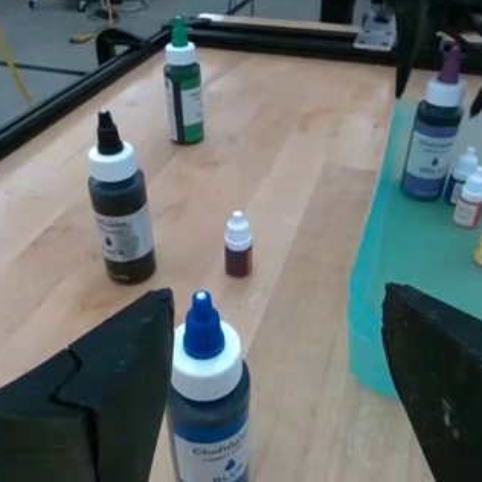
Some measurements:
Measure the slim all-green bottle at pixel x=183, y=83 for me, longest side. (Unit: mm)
I'd say 122 millimeters.

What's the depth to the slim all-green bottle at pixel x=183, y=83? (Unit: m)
Roughly 0.466 meters.

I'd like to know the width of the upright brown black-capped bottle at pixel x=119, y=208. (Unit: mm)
Close to 35 millimeters.

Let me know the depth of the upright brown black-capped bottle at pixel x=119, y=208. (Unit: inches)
Close to 12.4 inches.

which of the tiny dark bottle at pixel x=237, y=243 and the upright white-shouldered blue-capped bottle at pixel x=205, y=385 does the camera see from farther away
I think the tiny dark bottle.

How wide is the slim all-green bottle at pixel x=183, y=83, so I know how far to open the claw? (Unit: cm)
Just about 3.7 centimeters.

